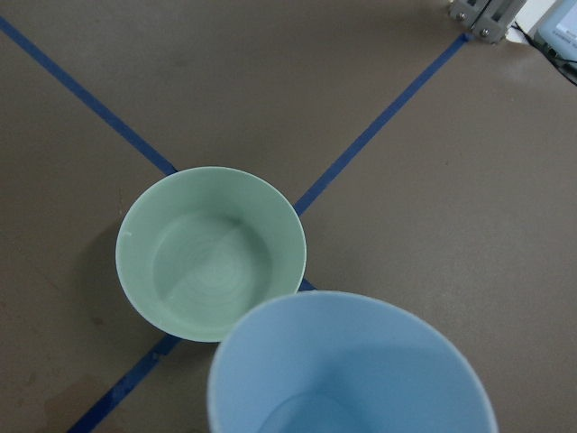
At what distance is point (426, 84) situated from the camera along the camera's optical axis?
453mm

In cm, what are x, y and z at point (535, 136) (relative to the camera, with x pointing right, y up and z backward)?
(26.6, 8.4, -44.6)

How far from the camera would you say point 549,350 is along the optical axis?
1.092 feet

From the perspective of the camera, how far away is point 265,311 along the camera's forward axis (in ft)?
0.55

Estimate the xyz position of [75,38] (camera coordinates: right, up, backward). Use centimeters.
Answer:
(-20.4, 16.9, -39.6)

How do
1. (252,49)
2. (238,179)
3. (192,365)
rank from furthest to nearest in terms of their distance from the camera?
1. (252,49)
2. (238,179)
3. (192,365)

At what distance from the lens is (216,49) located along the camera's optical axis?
422 millimetres

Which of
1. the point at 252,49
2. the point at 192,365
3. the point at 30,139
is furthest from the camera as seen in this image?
the point at 252,49

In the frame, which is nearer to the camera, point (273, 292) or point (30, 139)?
point (273, 292)

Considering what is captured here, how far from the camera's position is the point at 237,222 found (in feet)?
1.07

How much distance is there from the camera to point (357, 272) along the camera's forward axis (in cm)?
33.4

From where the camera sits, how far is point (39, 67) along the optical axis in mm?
372

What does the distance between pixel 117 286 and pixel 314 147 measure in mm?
205

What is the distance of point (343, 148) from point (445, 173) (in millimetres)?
103

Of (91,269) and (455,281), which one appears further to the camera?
(455,281)

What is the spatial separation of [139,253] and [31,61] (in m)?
0.23

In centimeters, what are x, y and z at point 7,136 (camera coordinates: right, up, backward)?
(-22.7, 6.3, -33.5)

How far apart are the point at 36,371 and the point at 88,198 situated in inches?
4.98

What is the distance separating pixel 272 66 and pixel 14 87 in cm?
23.4

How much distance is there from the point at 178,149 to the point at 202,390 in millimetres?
195

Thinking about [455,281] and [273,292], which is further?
[455,281]

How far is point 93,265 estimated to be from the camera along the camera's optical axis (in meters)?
0.30

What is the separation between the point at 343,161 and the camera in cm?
38.4
